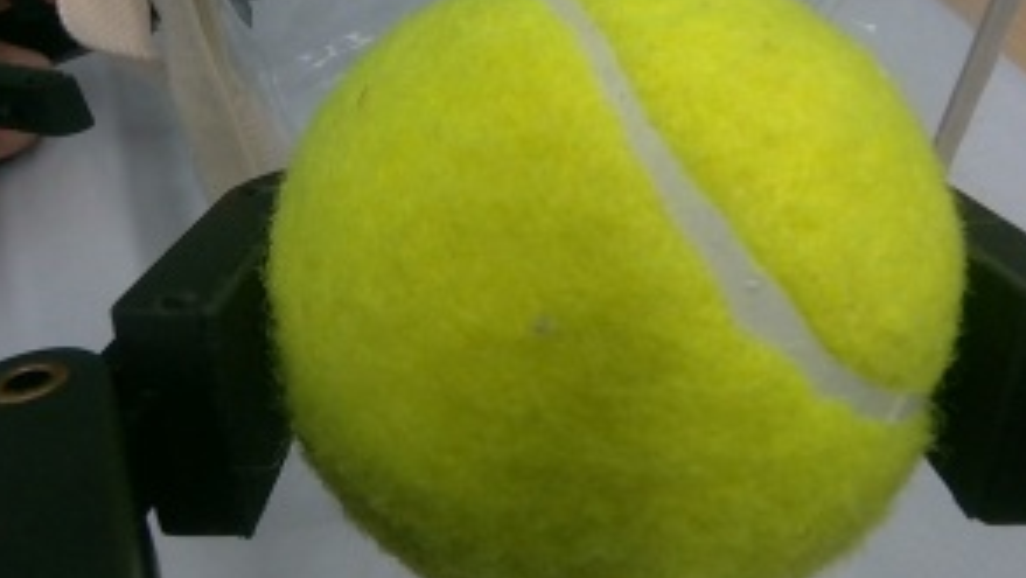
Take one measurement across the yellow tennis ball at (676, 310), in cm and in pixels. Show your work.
Actual span ~ 6.4 cm
Edge pixels: (282, 196), (934, 386)
Span in the image = sqrt((934 - 282)**2 + (386 - 196)**2) = 679 px
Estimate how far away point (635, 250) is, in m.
0.06
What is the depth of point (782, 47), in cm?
6.7
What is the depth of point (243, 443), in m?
0.08
